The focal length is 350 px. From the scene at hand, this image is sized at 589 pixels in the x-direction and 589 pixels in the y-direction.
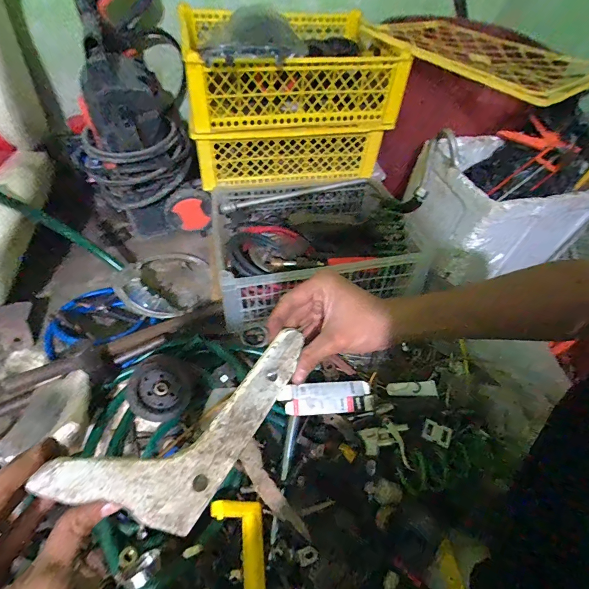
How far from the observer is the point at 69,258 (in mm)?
805

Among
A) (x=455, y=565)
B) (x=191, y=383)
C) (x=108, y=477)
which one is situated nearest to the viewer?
(x=108, y=477)

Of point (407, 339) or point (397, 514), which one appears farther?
point (407, 339)

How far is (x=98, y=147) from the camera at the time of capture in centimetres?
72.6

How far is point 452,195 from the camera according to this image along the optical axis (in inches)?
27.63

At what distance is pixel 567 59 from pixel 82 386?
1109mm

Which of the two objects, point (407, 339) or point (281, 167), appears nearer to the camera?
point (407, 339)

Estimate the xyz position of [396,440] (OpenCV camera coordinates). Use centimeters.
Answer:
(16.1, 23.0, 55.8)

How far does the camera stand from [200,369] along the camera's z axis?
0.609 meters

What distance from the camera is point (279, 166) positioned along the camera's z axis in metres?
0.829

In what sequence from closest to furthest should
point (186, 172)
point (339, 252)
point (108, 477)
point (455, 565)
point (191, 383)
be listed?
point (108, 477), point (455, 565), point (191, 383), point (339, 252), point (186, 172)

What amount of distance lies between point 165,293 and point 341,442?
48.7 cm

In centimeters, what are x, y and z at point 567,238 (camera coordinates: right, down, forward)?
(59.6, -12.3, 77.2)

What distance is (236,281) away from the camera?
2.034ft

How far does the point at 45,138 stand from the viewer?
0.823 meters

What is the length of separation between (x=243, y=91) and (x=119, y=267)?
0.434m

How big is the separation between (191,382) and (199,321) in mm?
141

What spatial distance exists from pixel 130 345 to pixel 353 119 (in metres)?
0.645

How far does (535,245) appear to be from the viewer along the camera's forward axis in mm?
764

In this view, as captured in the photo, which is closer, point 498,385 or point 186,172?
point 498,385

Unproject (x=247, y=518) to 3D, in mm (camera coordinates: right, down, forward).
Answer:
(-64, 305, 481)

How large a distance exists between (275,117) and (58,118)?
572 millimetres

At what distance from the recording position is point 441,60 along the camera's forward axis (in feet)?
2.215
